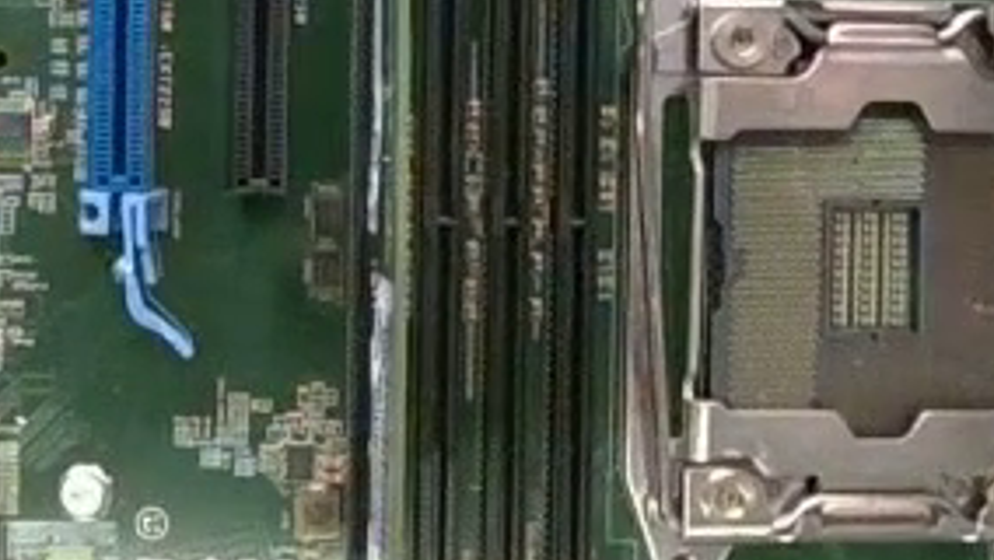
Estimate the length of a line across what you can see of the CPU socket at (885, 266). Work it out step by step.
Actual size ≈ 8.3 cm
Edge pixels: (883, 535), (888, 0)
Apparent size = sqrt((888 - 883)^2 + (535 - 0)^2) = 535 px
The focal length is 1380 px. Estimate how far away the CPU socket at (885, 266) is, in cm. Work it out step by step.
Depth = focal length * actual size / apparent size = 1380 * 8.3 / 535 = 21.4 cm
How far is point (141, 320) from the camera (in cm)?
20.0
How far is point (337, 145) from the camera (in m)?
0.214
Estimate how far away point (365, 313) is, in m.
0.214
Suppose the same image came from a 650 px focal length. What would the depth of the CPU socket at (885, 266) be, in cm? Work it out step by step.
Depth = focal length * actual size / apparent size = 650 * 8.3 / 535 = 10.1 cm
